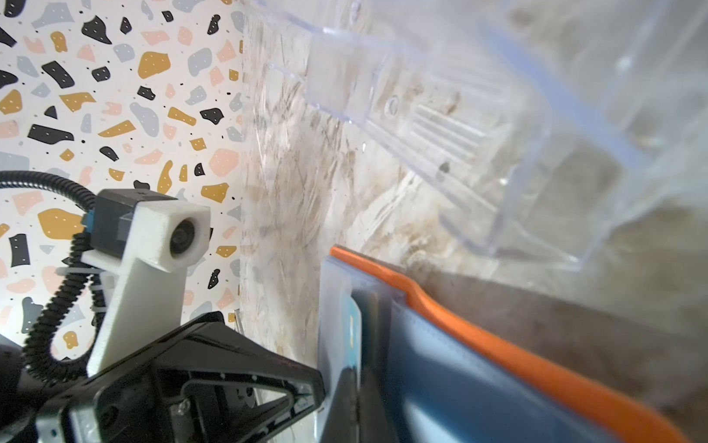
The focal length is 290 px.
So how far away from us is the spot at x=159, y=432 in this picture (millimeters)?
143

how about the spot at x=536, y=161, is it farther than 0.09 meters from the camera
No

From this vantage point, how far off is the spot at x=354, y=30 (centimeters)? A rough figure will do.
15

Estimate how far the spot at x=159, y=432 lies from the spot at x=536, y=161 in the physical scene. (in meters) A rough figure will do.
0.19

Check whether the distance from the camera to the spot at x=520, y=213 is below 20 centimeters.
Yes

